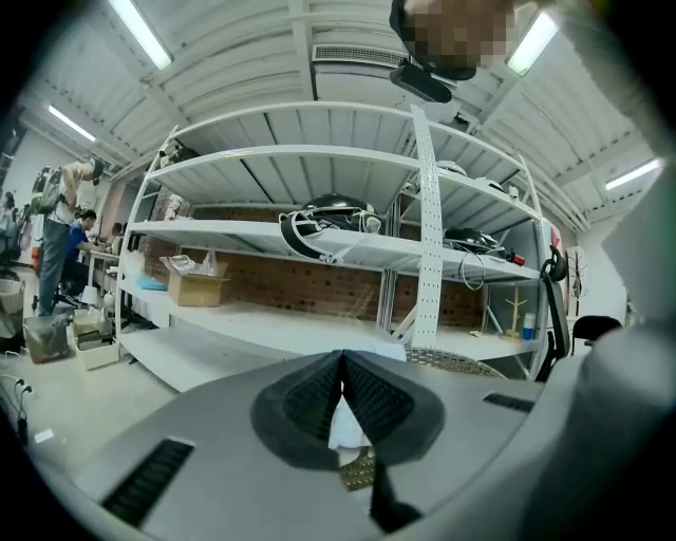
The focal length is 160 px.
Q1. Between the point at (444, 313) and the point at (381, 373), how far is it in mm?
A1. 1452

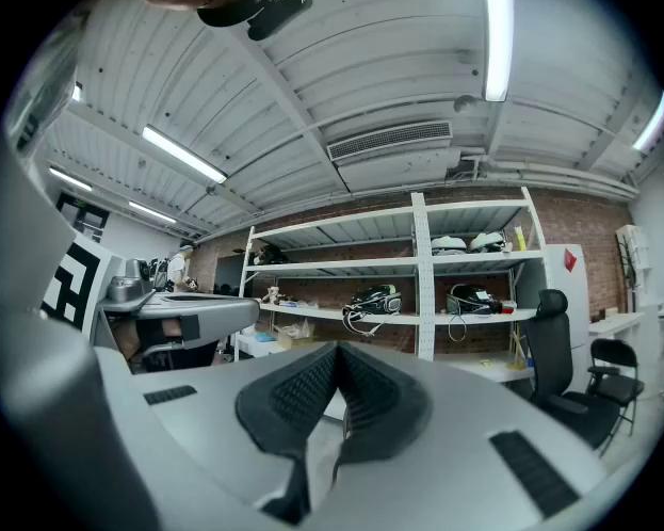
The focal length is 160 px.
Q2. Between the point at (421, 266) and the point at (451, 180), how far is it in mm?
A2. 1321

